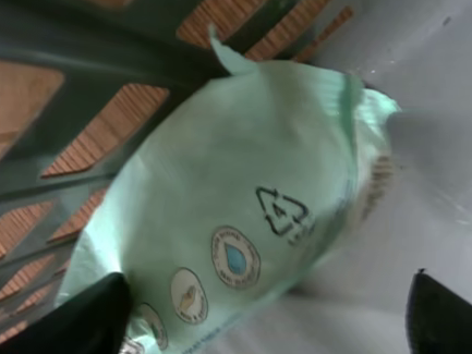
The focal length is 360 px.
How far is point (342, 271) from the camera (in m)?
0.13
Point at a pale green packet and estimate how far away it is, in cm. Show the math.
Pixel: (239, 193)
Edges: (139, 149), (308, 268)
Size in pixels = sqrt((308 - 139)**2 + (268 - 149)**2) = 207 px
Physical size ~ 5.2 cm
Distance from the camera = focal length * physical size / size in pixels = 360 * 5.2 / 207 = 9.0 cm
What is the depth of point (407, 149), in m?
0.12
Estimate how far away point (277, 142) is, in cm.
8.5
